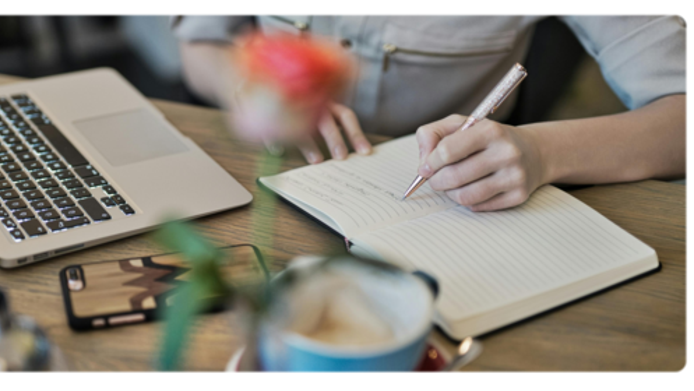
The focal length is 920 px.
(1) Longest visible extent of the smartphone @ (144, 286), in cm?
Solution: 13.4 centimeters
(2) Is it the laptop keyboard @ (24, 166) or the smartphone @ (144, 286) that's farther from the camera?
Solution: the laptop keyboard
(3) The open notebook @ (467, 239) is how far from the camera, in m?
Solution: 0.667 meters
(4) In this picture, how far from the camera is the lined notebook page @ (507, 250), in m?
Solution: 0.657 meters
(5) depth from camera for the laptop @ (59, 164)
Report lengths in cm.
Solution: 75.9 centimeters
